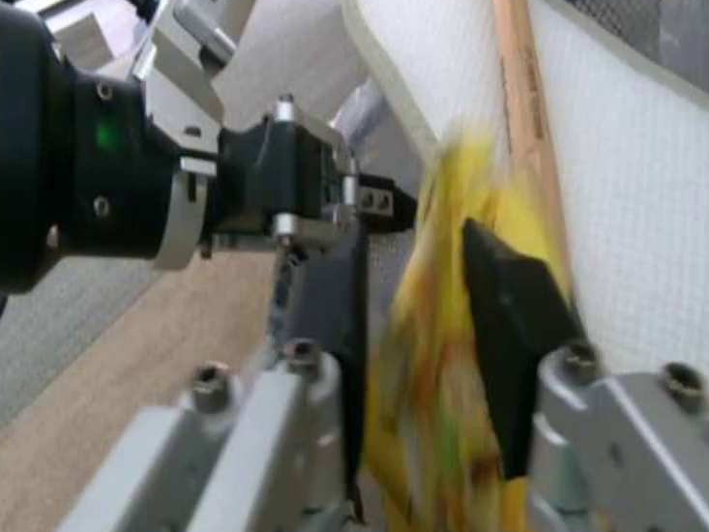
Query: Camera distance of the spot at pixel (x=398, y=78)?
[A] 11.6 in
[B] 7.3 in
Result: [B] 7.3 in
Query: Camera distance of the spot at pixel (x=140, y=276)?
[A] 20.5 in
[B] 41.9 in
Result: [B] 41.9 in
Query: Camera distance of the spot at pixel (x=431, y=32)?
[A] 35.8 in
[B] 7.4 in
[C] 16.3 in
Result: [B] 7.4 in
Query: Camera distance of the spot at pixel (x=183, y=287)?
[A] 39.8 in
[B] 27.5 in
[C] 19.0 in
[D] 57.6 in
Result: [A] 39.8 in
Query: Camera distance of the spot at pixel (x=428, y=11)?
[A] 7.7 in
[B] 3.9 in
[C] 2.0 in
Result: [A] 7.7 in
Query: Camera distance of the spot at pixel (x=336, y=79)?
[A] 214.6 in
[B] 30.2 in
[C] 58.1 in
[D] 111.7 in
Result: [C] 58.1 in
